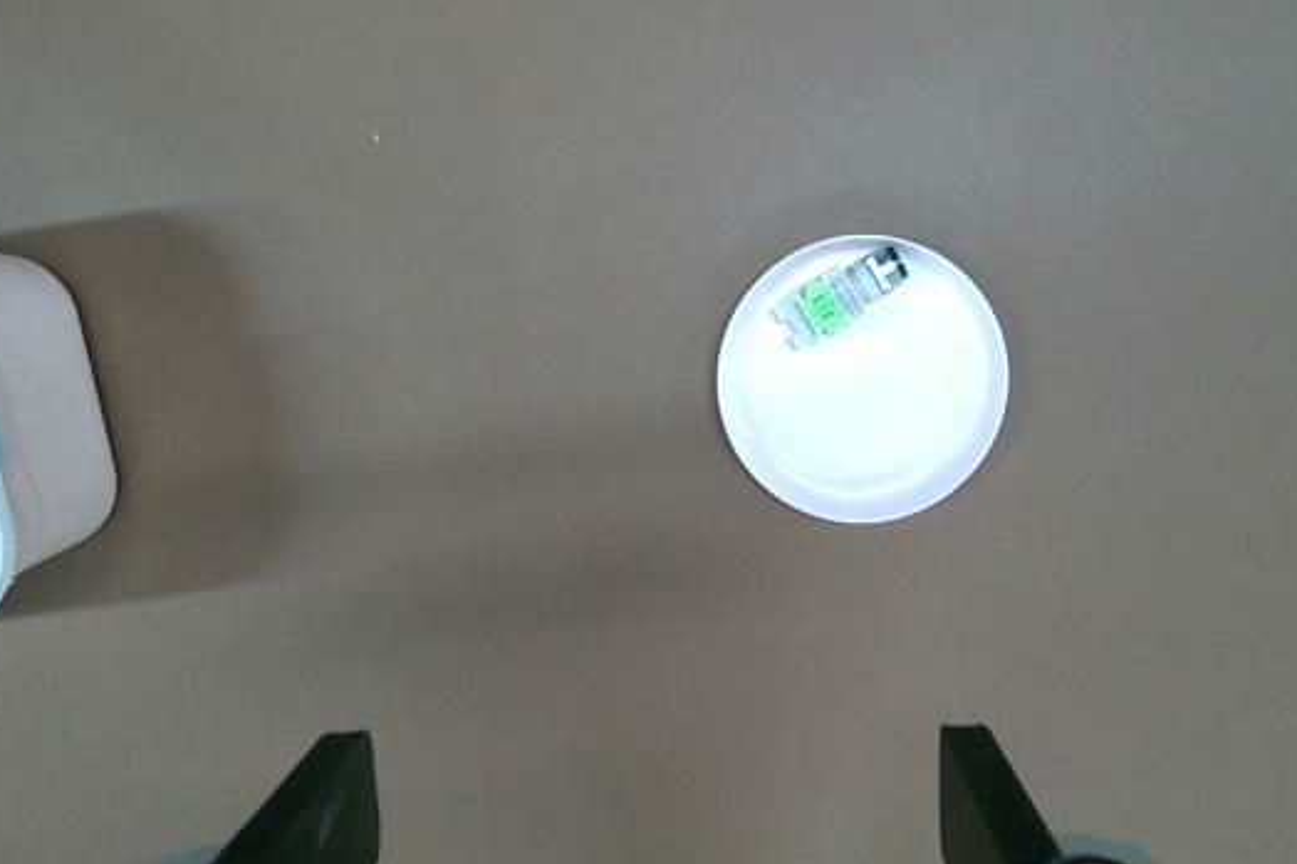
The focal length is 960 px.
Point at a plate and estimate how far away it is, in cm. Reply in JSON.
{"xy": [867, 424], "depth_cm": 62.7}
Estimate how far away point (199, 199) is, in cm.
62.7
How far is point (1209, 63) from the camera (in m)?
0.593
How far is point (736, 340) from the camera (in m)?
0.615
